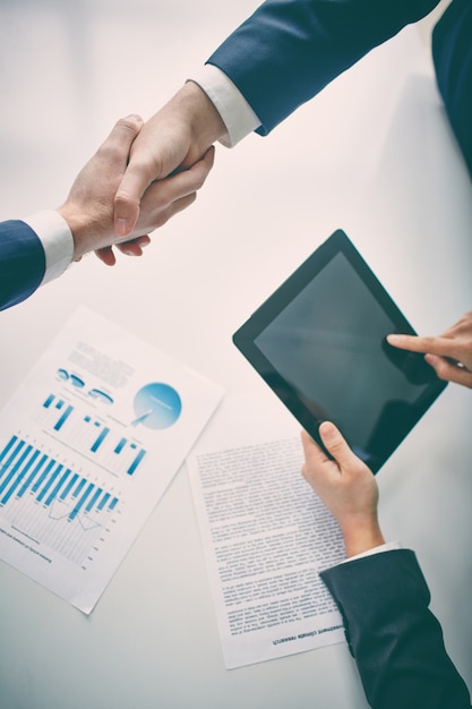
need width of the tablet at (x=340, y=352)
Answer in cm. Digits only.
17.0
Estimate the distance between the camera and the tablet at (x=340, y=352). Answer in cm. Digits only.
66.0
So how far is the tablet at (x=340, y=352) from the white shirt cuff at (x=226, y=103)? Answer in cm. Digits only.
30.9
